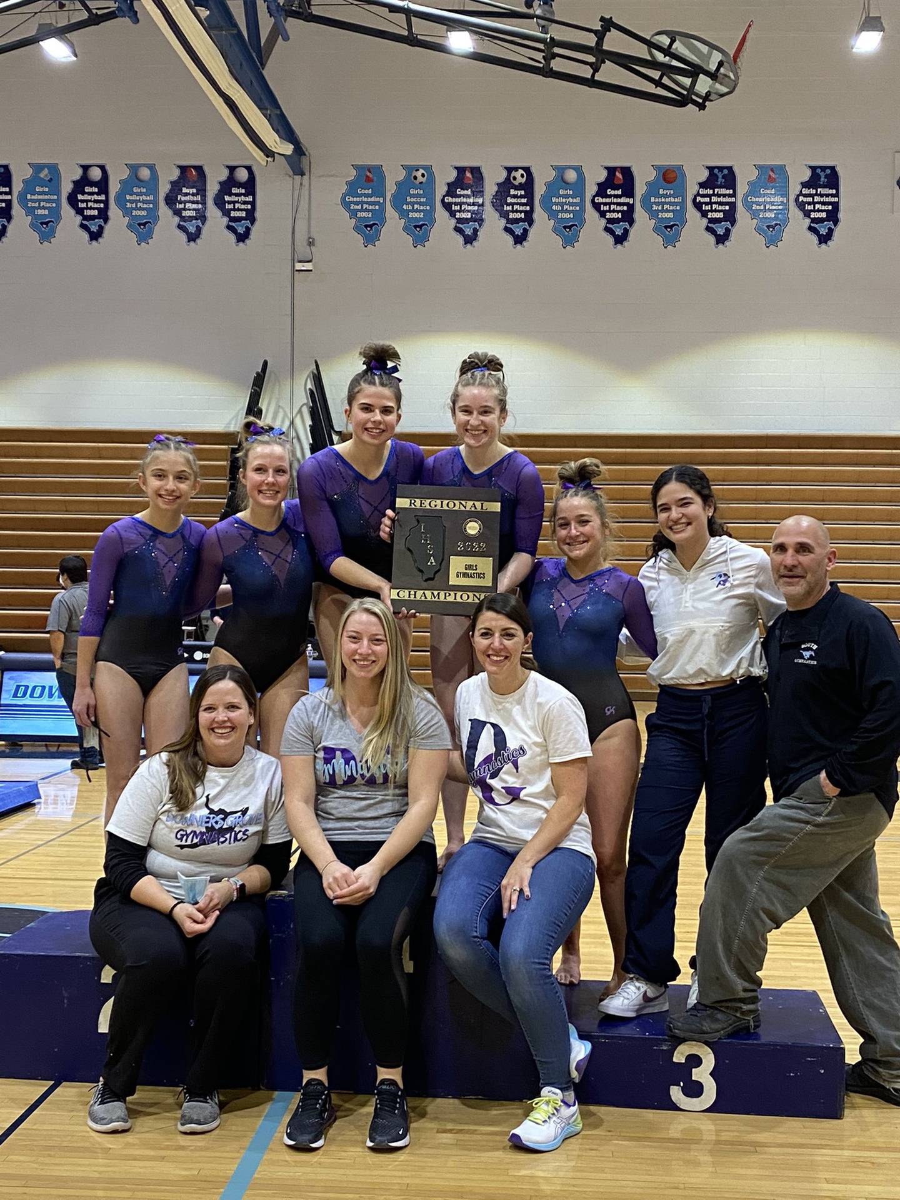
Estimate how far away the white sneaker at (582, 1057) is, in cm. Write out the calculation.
Edges: (573, 1026), (573, 1083)
Real size parallel to the image plane: about 14.0 cm
Size in pixels = 1083 - 1026 = 57 px
Focal length: about 1070 px
Depth = focal length * real size / size in pixels = 1070 * 14.0 / 57 = 262.8 cm
